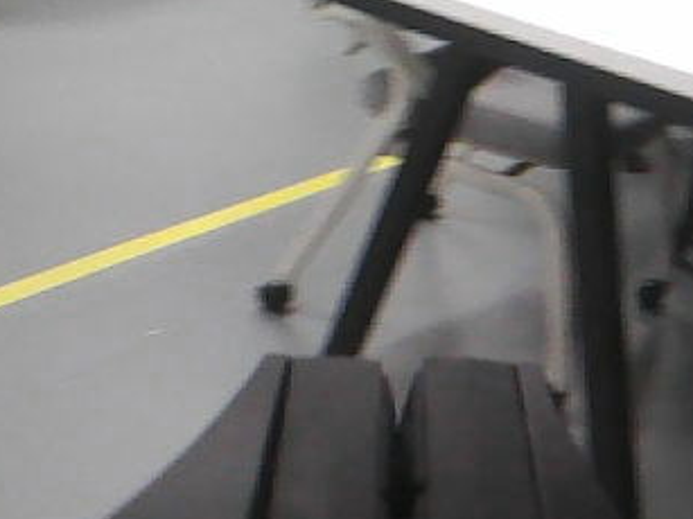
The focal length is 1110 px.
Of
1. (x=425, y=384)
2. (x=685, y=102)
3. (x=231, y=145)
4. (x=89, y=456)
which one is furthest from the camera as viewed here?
(x=231, y=145)

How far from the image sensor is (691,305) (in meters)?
2.105

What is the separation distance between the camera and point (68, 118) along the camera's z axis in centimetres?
267.2

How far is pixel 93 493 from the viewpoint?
147.6 centimetres

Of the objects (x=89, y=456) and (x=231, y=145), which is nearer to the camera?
(x=89, y=456)

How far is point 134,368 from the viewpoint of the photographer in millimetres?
1737

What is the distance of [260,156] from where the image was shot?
253.7 cm

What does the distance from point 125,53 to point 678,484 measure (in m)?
2.120

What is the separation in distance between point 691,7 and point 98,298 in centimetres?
118.5

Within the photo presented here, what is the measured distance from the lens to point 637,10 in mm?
1028

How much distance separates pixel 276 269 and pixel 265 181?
41.1 cm

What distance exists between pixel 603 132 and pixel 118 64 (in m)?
2.293

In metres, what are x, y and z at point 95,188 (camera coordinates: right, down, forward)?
(-0.519, -0.149, 2.322)

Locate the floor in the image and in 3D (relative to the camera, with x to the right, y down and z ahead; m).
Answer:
(21, 156), at (-0.709, -0.226, 2.450)

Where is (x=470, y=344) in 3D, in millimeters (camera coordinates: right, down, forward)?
(207, 140, 1861)

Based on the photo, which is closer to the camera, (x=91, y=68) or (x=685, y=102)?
(x=685, y=102)

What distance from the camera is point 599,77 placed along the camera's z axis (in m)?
0.945

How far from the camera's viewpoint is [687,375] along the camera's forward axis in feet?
6.130
